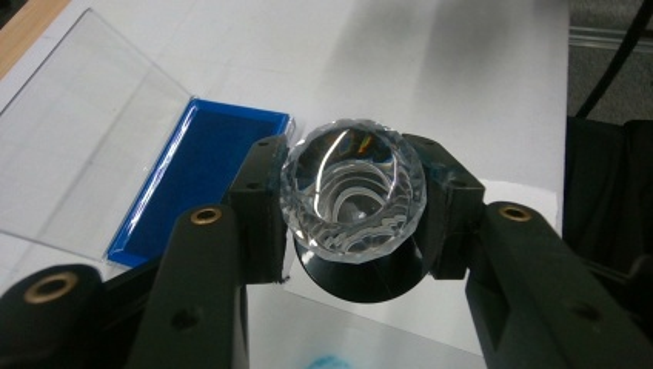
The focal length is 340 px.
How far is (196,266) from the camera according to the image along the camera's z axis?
63mm

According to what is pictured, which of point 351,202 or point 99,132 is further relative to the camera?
point 99,132

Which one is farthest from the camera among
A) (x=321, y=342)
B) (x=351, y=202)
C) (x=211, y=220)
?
(x=321, y=342)

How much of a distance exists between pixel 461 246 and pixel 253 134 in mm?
188

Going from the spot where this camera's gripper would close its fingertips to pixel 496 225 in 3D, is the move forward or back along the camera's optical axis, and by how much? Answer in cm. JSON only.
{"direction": "back", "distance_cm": 3.3}

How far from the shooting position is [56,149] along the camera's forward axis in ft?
0.919

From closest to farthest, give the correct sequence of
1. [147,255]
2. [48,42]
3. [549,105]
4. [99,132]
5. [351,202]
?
1. [351,202]
2. [147,255]
3. [549,105]
4. [99,132]
5. [48,42]

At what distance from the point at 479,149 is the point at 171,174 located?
0.710 ft

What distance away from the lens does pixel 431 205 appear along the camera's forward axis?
0.297 ft

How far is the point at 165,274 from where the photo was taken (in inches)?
2.40

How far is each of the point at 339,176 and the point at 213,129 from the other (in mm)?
178

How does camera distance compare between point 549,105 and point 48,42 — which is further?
point 48,42

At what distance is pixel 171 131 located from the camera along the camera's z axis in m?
0.251

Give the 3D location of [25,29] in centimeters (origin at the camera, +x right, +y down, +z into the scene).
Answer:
(-34.8, -17.9, 38.4)

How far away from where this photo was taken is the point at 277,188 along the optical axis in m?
0.090

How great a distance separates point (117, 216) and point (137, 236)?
0.041m

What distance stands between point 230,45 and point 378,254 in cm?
28.2

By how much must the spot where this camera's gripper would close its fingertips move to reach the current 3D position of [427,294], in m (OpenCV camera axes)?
(0.054, 0.069, 0.089)

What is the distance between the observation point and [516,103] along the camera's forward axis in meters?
0.243

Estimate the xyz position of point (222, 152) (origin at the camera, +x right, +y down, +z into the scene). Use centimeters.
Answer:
(-7.5, -2.3, 23.9)

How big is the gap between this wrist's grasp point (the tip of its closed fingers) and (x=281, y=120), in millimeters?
148

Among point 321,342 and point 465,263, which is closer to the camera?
point 465,263

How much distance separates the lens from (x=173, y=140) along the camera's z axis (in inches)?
9.75

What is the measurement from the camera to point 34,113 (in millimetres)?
303

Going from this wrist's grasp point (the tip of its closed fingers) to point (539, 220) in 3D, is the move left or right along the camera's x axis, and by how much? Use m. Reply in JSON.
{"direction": "right", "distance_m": 0.044}

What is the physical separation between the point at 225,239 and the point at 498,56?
10.77 inches

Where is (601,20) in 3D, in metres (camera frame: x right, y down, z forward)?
(0.915, -0.549, 1.107)
